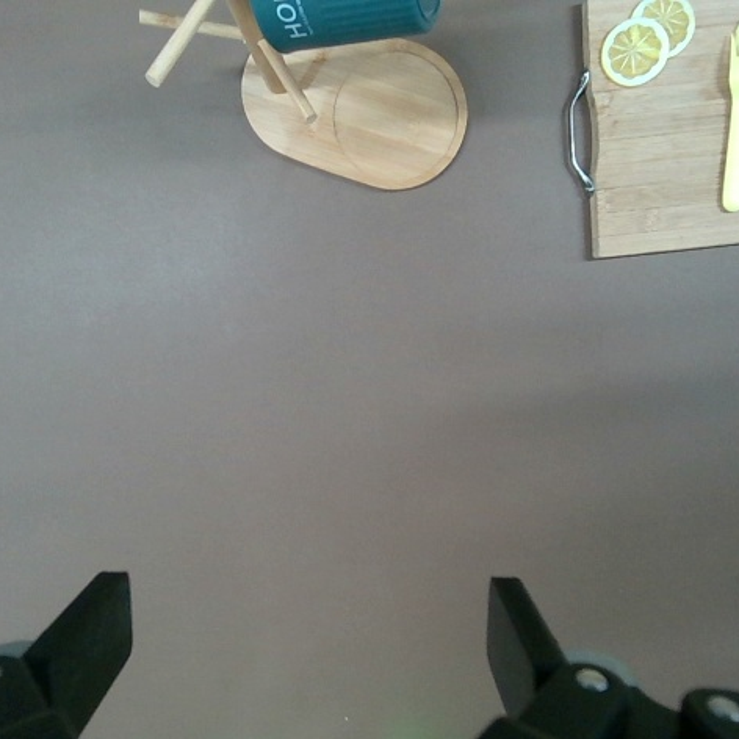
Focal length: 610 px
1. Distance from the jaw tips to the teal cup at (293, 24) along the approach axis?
Roughly 21.3 centimeters ahead of the tips.
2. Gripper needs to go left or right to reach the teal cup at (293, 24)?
Pretty sure it's left.
